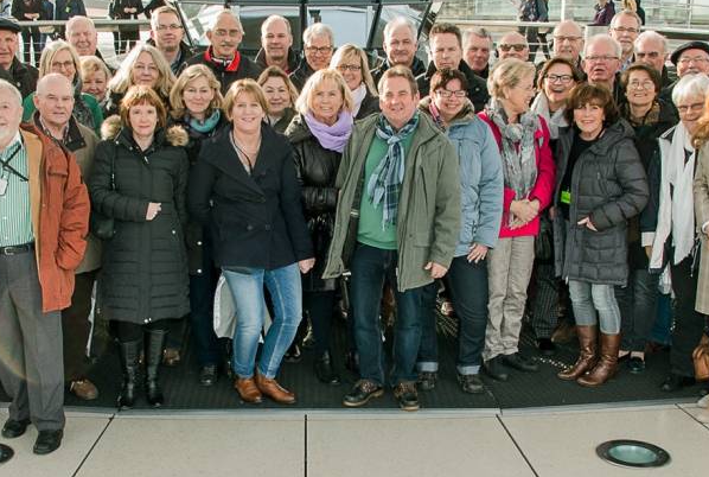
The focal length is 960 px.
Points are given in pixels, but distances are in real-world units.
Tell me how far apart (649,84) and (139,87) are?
301 centimetres

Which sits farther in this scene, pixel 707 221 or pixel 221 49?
pixel 221 49

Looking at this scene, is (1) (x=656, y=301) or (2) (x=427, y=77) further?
(2) (x=427, y=77)

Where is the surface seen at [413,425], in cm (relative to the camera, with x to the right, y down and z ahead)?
(31, 99, 507)

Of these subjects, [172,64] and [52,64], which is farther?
[172,64]

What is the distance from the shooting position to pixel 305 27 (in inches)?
405

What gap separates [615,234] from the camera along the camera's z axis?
562cm

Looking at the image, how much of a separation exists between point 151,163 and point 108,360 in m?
1.67

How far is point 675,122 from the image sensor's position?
19.0 ft

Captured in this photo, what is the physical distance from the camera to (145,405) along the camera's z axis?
5.32m

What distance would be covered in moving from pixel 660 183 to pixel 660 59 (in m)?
1.47

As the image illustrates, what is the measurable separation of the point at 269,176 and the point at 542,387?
2.03 m

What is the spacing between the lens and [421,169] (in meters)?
5.15

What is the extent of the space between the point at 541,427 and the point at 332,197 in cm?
170

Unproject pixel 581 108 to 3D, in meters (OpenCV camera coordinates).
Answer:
(1.33, -0.76, 5.63)

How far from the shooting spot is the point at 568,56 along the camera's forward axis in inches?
273

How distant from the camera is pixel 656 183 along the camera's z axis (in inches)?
219

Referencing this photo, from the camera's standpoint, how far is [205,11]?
425 inches

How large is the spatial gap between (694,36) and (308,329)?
41.0 ft

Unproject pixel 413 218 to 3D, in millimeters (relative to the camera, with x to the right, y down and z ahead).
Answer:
(316, -105, 5170)

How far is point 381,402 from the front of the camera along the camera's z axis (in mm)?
5380
